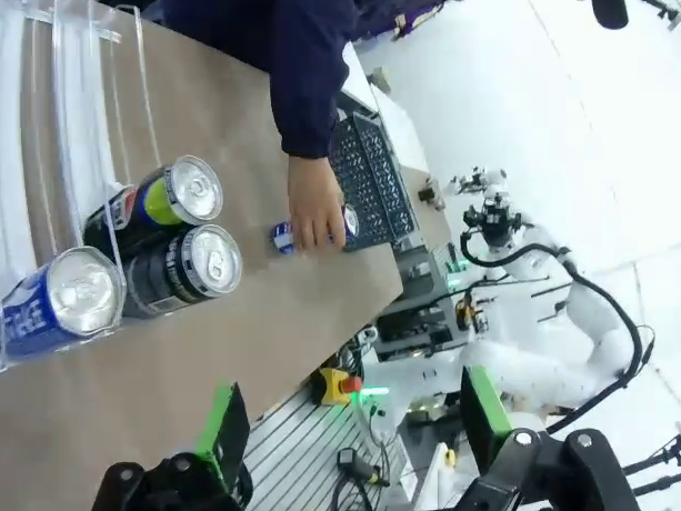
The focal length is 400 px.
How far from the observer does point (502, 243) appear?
1.01 meters

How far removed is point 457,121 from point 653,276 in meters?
2.75

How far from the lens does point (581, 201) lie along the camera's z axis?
366.9 cm

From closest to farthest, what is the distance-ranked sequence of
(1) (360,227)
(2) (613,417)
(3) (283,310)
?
(3) (283,310)
(1) (360,227)
(2) (613,417)

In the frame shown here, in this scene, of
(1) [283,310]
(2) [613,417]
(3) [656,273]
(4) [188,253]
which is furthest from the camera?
(3) [656,273]

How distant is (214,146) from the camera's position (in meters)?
0.58

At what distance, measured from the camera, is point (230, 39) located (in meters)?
0.69

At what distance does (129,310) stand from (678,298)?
4759mm

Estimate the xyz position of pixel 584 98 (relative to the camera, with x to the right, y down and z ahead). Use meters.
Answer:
(2.553, -1.681, 3.461)

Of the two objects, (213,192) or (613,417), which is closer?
(213,192)

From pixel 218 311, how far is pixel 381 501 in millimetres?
827

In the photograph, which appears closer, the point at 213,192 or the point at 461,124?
the point at 213,192

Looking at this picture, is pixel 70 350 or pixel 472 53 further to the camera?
pixel 472 53

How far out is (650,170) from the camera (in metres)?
3.24

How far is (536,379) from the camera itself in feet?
2.74

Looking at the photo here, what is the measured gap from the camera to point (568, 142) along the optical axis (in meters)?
3.64

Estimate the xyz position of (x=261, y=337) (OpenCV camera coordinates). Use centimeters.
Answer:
(-11.2, 11.5, 55.0)

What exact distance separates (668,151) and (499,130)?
191.6 centimetres

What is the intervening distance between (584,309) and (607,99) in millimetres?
3732

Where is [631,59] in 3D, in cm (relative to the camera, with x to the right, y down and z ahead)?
(305.9, -212.1, 309.1)

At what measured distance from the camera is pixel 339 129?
864 mm

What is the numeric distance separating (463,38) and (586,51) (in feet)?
4.53

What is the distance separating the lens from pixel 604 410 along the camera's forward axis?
10.061 feet
